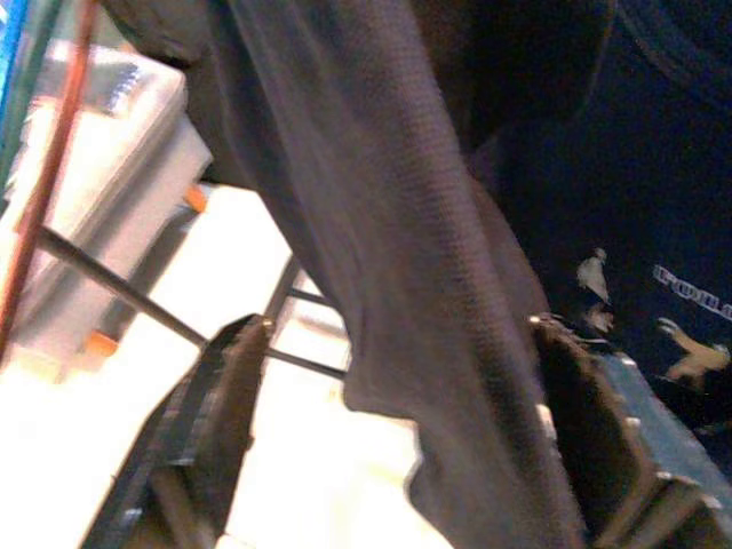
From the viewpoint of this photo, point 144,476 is 2.6 inches away.
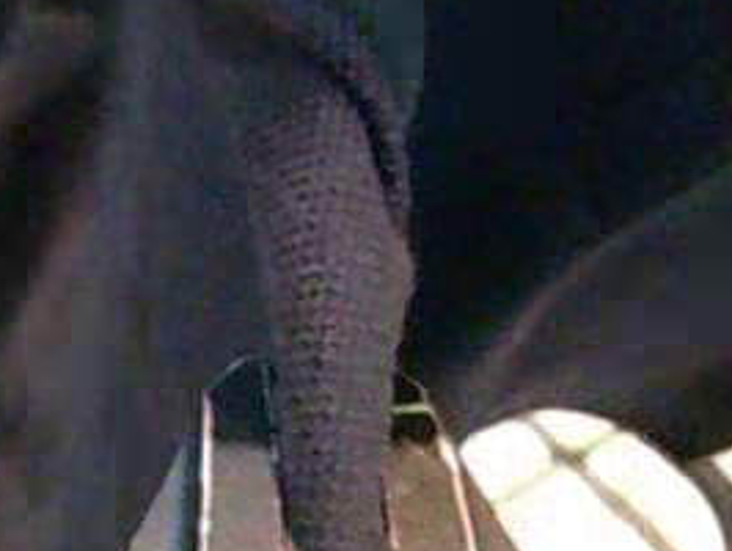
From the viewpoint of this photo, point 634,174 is 4.4 inches away.
